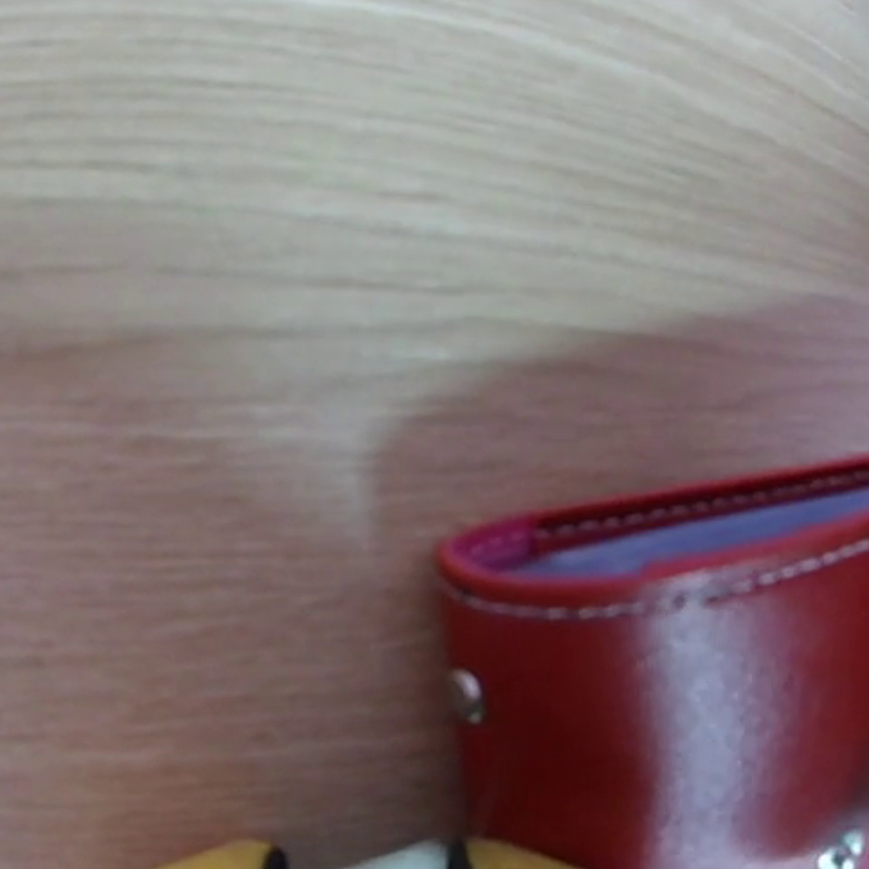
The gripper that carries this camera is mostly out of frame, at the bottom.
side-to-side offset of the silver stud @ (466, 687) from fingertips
Roughly 1 cm right.

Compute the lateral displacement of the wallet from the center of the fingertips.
Roughly 3 cm right for the wallet.

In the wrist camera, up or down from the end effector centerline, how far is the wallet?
Looks like 4 cm up.

